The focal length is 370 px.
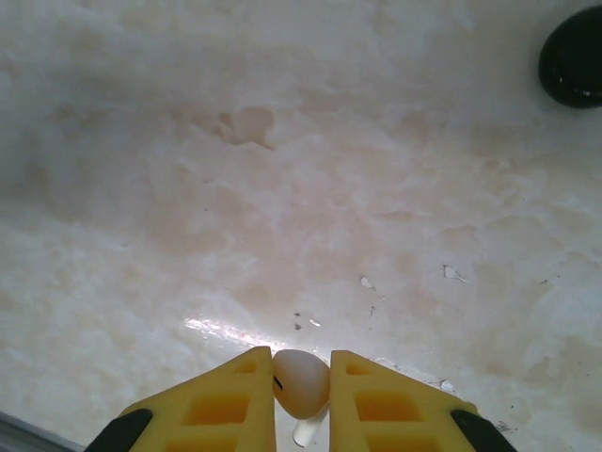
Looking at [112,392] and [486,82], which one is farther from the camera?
[112,392]

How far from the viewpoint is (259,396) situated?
0.223ft

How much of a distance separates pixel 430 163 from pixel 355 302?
99mm

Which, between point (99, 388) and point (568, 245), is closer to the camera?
point (568, 245)

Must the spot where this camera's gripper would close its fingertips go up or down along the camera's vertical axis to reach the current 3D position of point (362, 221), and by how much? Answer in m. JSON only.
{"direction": "up", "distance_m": 0.041}

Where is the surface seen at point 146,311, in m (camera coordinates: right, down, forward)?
(-0.116, 0.061, 0.277)

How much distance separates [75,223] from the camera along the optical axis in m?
0.28

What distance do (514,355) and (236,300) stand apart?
0.18 m

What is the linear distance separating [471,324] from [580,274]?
2.62 inches

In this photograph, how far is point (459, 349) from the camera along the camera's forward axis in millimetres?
229

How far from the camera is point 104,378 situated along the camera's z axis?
0.953ft

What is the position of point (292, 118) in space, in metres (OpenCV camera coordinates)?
(-0.006, -0.072, 0.239)

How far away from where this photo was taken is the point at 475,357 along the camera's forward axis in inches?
8.94

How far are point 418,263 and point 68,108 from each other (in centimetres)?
27.6

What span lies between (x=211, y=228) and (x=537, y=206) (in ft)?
0.67

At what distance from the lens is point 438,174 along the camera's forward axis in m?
0.22

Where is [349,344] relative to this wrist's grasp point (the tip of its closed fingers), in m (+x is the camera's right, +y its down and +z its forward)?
(0.031, 0.040, 0.151)

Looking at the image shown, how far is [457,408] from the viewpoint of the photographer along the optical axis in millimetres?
64

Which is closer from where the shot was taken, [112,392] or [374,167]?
[374,167]

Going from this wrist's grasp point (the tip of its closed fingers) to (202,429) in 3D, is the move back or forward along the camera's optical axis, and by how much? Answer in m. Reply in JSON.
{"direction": "back", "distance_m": 0.035}

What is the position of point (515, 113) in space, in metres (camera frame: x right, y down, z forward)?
(0.123, -0.067, 0.210)

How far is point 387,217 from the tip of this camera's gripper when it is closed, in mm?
154

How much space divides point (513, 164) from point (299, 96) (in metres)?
0.14

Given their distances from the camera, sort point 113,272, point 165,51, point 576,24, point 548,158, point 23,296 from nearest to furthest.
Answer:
point 576,24
point 548,158
point 165,51
point 113,272
point 23,296

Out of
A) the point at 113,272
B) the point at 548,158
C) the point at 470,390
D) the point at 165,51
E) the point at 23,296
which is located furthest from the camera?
the point at 23,296

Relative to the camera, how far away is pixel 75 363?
29.6cm

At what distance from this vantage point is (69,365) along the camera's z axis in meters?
0.30
